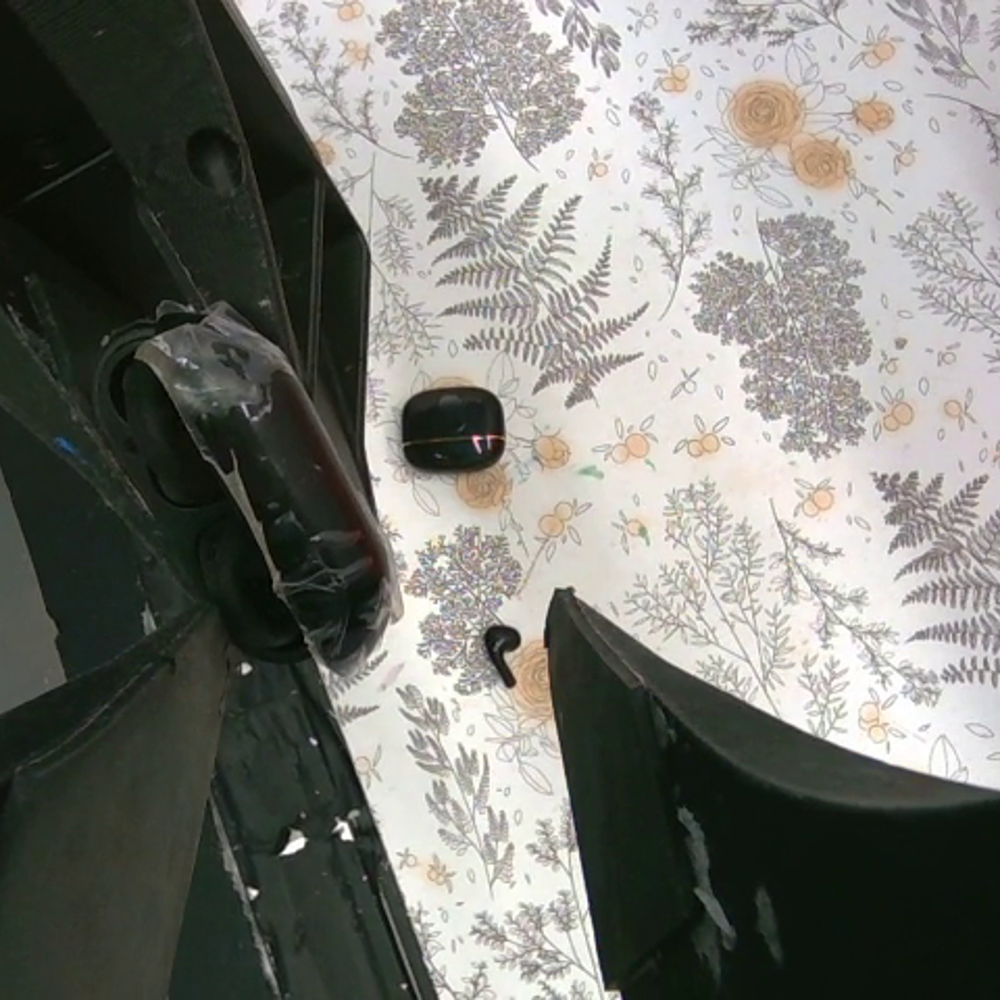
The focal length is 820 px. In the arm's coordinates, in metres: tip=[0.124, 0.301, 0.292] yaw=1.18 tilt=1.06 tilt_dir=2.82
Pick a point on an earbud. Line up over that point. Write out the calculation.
Earbud: at (501, 640)
Going straight down, the gripper lands at: (388, 614)
Offset right in the image ~ 0.019 m
Offset up in the image ~ 0.003 m
Image right, in the arm's axes = (cos(yaw), sin(yaw)) = (cos(1.18), sin(1.18)) = (0.381, 0.925)
Image up, in the arm's axes = (-sin(yaw), cos(yaw)) = (-0.925, 0.381)
Move = offset right * image right + offset up * image up = 0.019 * (0.381, 0.925) + 0.003 * (-0.925, 0.381) = (0.004, 0.019) m
New position = tip + move = (0.124, 0.301) + (0.004, 0.019) = (0.128, 0.320) m
Distance to move = sqrt(0.004**2 + 0.019**2) = 0.019 m
Lined up to begin with (within 0.02 m)? 0.019 < 0.02, so yes
